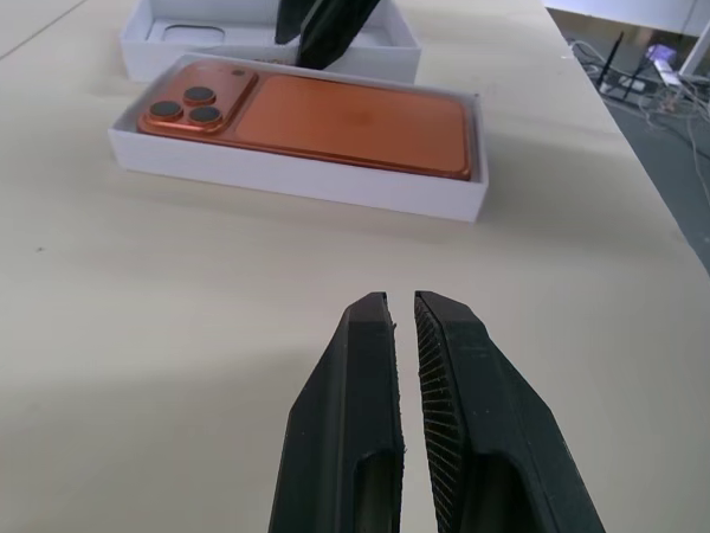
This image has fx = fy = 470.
Out of the surface at (223, 148) and the surface at (454, 95), closest to the camera is the surface at (223, 148).
The surface at (465, 526) appears at a camera distance of 6.3 centimeters.
The surface at (346, 329) has a depth from the camera of 7.7 centimeters.
